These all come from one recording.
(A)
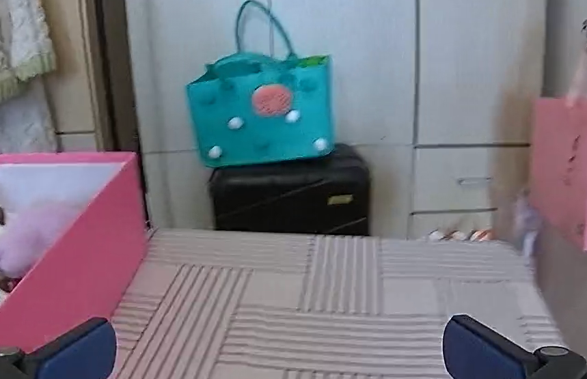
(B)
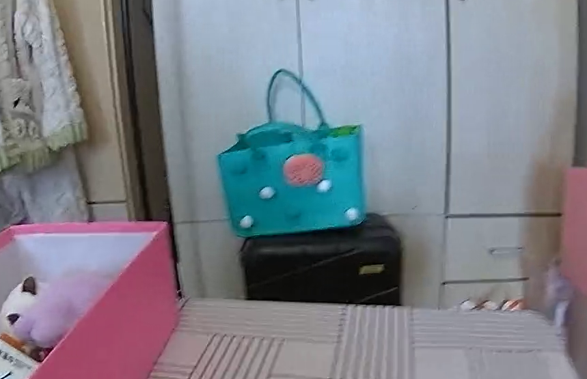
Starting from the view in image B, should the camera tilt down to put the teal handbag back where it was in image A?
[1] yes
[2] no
1
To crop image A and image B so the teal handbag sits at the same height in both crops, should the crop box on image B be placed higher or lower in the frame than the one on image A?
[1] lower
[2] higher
1
